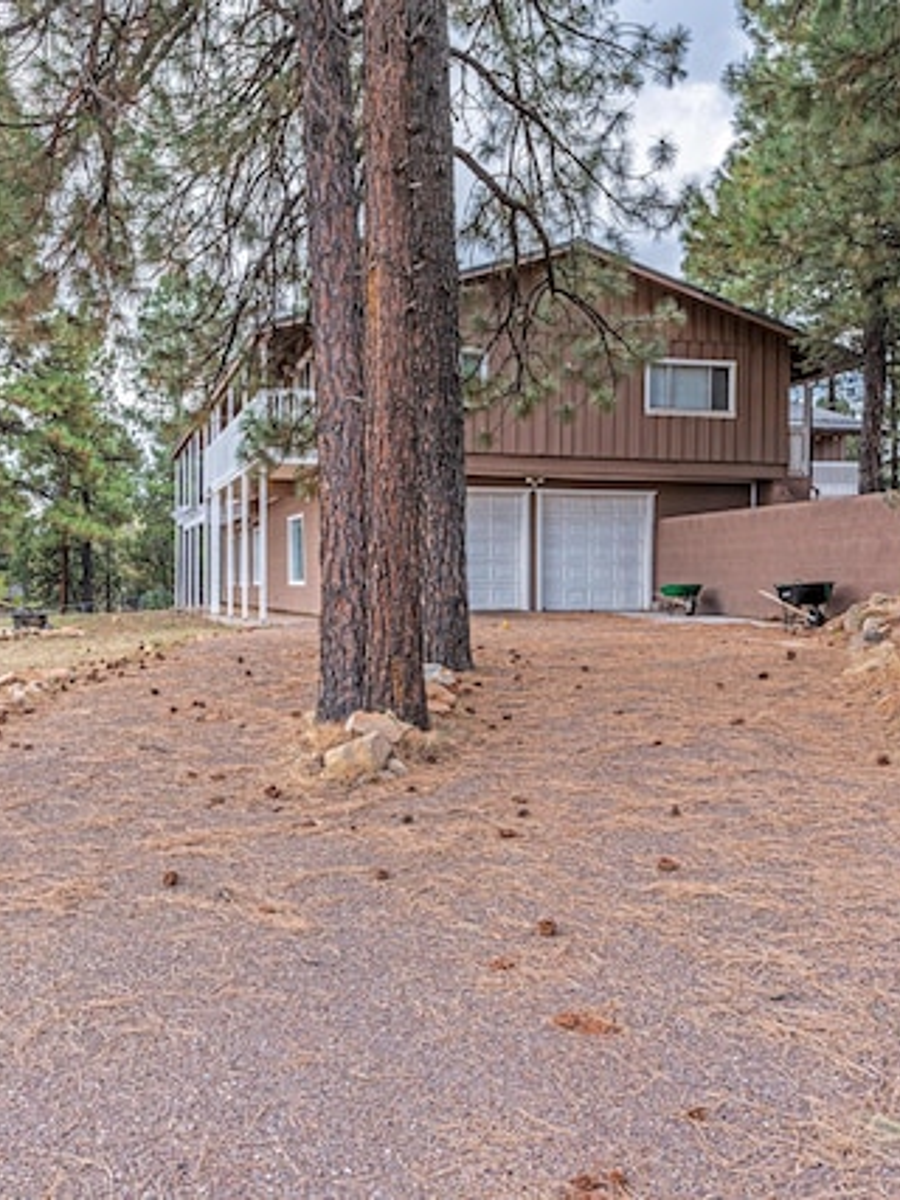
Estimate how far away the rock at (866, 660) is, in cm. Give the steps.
Edges: (842, 672), (897, 654)
Physical size ≈ 37.6 cm
Size in the image = √((897 − 842)² + (672 − 654)²) = 58 px
Focal length ≈ 920 px
Depth = focal length × physical size ÷ size in the image = 920 × 37.6 ÷ 58 = 596.4 cm
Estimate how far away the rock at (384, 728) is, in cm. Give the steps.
Edges: (347, 719), (414, 733)
Physical size ≈ 32.7 cm
Size in the image = √((414 − 347)² + (733 − 719)²) = 68 px
Depth = focal length × physical size ÷ size in the image = 920 × 32.7 ÷ 68 = 442.4 cm
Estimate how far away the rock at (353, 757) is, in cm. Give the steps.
Edges: (321, 770), (392, 748)
Physical size ≈ 33.3 cm
Size in the image = √((392 − 321)² + (770 − 748)²) = 74 px
Depth = focal length × physical size ÷ size in the image = 920 × 33.3 ÷ 74 = 414.0 cm
